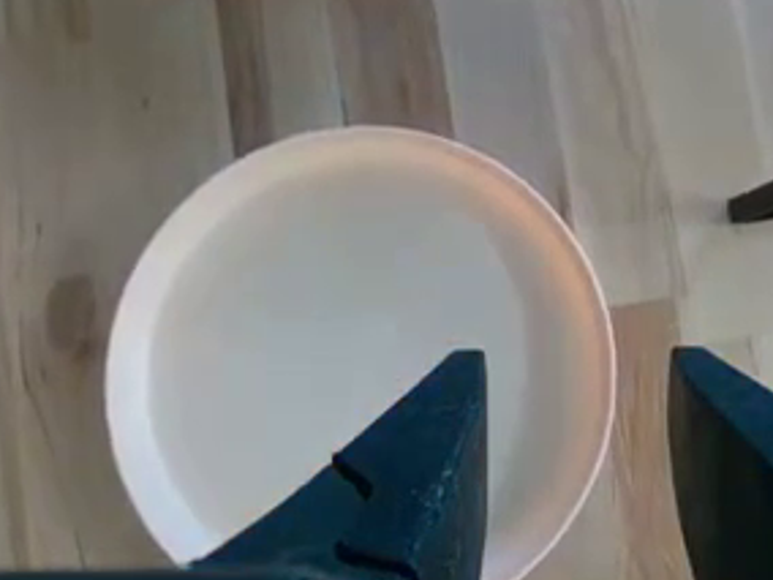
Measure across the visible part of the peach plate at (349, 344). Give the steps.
True size ≈ 18.8 cm
Opposite edges: (116, 322), (615, 388)
Size in the image = √((615 − 116)² + (388 − 322)²) = 503 px
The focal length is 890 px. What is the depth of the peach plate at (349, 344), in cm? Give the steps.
Distance from the camera = focal length × true size ÷ size in the image = 890 × 18.8 ÷ 503 = 33.3 cm
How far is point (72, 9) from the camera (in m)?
0.34
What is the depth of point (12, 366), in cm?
32.0
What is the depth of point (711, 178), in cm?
38.4
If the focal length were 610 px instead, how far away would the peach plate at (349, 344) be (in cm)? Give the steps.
Distance from the camera = focal length × true size ÷ size in the image = 610 × 18.8 ÷ 503 = 22.8 cm
